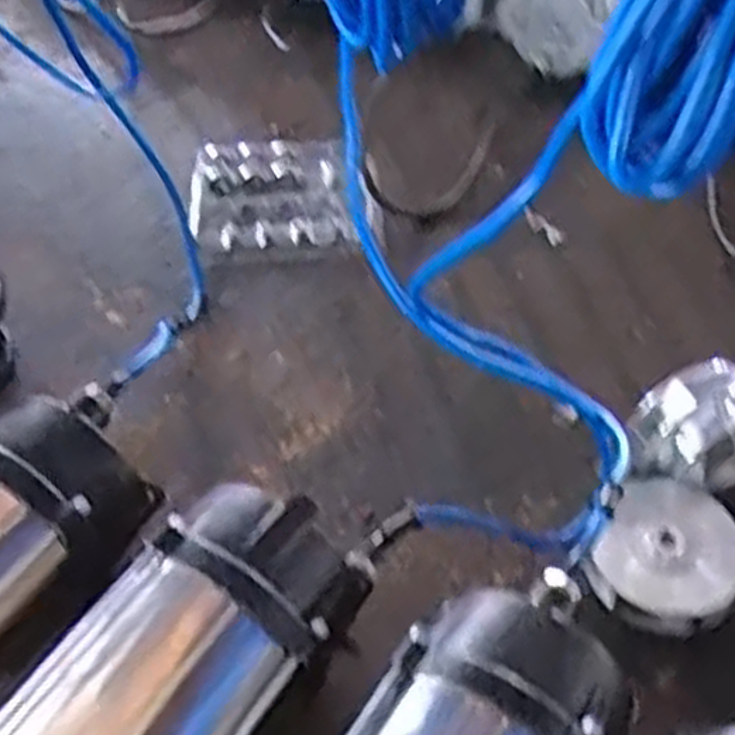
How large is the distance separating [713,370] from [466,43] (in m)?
0.526

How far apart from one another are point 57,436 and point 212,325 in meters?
0.262

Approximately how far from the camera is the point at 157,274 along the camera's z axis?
0.875 metres

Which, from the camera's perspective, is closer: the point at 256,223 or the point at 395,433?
the point at 395,433

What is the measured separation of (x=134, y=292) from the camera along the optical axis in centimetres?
88.7

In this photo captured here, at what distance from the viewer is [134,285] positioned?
0.888 meters

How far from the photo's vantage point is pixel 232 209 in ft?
3.081

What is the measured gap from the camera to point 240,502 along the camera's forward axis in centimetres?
58.2

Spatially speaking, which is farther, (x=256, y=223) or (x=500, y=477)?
(x=256, y=223)

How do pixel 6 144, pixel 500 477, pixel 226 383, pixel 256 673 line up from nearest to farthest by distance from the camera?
pixel 256 673
pixel 500 477
pixel 226 383
pixel 6 144

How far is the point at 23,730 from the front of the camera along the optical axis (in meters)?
0.507

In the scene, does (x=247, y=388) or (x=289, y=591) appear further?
(x=247, y=388)

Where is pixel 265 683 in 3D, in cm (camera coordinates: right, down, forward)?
(-5.1, 15.8, 53.5)

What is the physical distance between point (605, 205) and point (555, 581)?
44.3cm

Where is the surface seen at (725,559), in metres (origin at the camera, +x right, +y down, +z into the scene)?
(0.219, 0.117, 0.637)

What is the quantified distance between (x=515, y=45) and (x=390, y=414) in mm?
487

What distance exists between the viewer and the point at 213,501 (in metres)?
0.591

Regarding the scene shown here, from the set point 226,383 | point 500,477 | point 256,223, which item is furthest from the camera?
point 256,223

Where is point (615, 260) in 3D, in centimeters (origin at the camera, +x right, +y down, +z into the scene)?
(21.6, -9.3, 89.4)

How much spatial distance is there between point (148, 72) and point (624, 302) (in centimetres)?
55.0

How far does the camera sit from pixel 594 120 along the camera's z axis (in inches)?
16.25

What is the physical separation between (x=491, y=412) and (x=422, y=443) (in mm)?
56

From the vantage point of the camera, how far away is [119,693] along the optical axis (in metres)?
0.528
